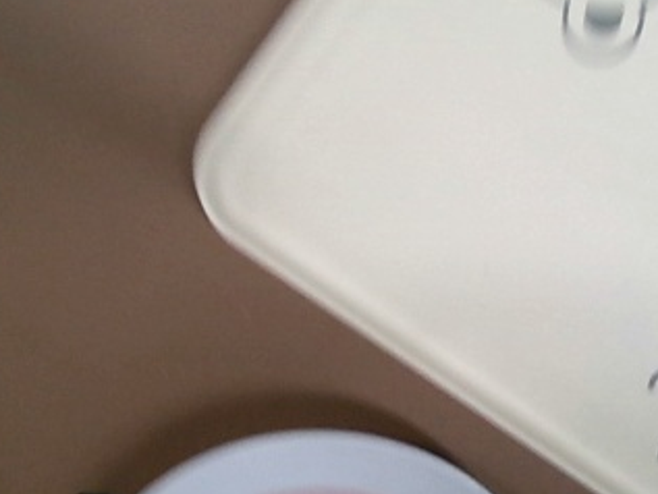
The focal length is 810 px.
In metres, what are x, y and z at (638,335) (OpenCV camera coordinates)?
(0.143, 0.041, 0.361)

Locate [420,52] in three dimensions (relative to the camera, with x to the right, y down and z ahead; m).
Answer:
(0.039, -0.082, 0.336)

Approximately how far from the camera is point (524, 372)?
36.7cm

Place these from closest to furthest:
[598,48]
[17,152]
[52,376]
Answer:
[598,48]
[17,152]
[52,376]

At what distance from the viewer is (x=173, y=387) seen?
1.242 ft

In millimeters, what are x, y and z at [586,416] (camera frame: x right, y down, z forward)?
(122, 80, 371)

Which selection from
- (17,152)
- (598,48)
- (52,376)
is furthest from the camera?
(52,376)

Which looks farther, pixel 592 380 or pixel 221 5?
pixel 592 380

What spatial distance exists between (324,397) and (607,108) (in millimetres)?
182

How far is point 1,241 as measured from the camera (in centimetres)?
36.4

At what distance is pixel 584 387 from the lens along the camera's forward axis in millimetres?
368

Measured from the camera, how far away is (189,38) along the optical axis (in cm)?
34.2

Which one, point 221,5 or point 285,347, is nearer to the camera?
point 221,5

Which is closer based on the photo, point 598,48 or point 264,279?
point 598,48

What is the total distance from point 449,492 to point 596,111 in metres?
0.181

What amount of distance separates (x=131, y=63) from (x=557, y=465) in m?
0.267

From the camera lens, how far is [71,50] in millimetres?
345

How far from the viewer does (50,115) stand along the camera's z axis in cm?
35.1

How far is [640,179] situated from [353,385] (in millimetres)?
160

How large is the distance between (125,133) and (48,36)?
0.050 meters

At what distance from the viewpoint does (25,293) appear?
36.9cm

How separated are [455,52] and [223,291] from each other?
14.6 centimetres

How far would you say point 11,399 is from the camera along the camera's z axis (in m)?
0.381
